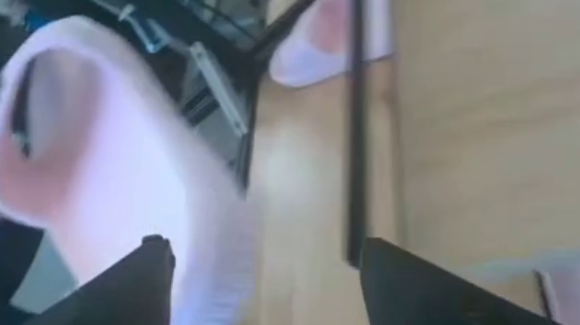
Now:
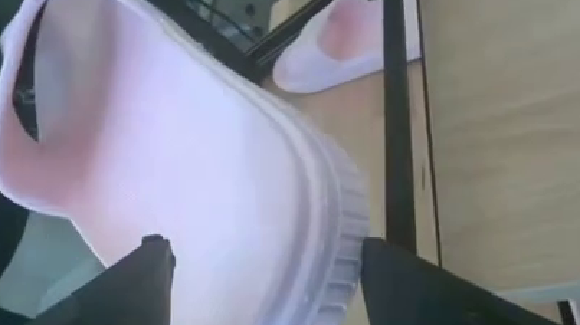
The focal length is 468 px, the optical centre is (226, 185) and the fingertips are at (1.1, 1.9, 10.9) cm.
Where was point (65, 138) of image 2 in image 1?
[56, 156]
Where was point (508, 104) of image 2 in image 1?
[467, 97]
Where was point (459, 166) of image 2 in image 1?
[423, 158]
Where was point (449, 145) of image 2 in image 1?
[416, 140]
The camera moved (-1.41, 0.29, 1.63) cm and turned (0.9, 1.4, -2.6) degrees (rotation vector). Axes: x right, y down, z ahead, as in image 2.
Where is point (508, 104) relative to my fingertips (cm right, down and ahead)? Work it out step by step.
Same point in image 1: (467, 97)
Lens distortion: small
Corrected for the turn = (467, 97) rotated by (-0.9, -1.4, 2.6) degrees = (456, 116)
Disparity in x = 456 - 508 = -52 px
Pixels from centre = 456 - 226 = 230 px
Depth = (focal length × move right - pixels from centre × move ahead) / disparity = (468 × (-1.41) - 230 × 1.63) / (-52) = (-659.88 - 374.9) / (-52) = -1034.78 / (-52) = 19.9 cm
Right of the camera ≈ 12.1 cm
Down from the camera ≈ -3.5 cm
Offset = (right, down, depth) - fingertips = (12.1, -3.5, 19.9) - (1.1, 1.9, 10.9) = (11.0, -5.4, 9.0) cm
Between the fingers? no
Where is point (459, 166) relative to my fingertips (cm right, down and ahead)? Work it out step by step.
Same point in image 1: (423, 158)
Lens distortion: small
Corrected for the turn = (423, 158) rotated by (-0.9, -1.4, 2.6) degrees = (410, 174)
Disparity in x = 410 - 459 = -49 px
Pixels from centre = 410 - 226 = 184 px
Depth = (focal length × move right - pixels from centre × move ahead) / disparity = (468 × (-1.41) - 184 × 1.63) / (-49) = (-659.88 - 299.92) / (-49) = -959.8 / (-49) = 19.6 cm
Right of the camera = (x - centre x) × depth / focal length = (459 - 226) × 19.6 / 468 = 9.8 cm
Down from the camera = (y - centre y) × depth / focal length = (166 - 185) × 19.6 / 468 = -0.8 cm
Offset = (right, down, depth) - fingertips = (9.8, -0.8, 19.6) - (1.1, 1.9, 10.9) = (8.7, -2.7, 8.7) cm
Between the fingers? no
